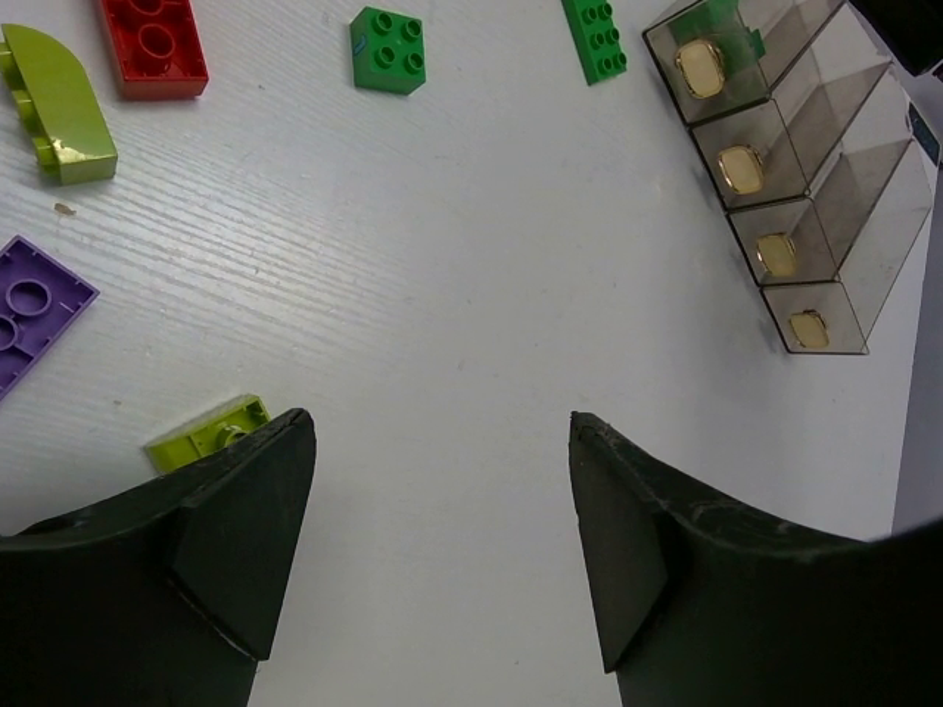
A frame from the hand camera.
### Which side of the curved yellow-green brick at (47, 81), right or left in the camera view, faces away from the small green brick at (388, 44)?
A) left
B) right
A) left

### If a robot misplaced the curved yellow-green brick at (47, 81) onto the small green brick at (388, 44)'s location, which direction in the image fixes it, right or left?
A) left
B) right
A) left

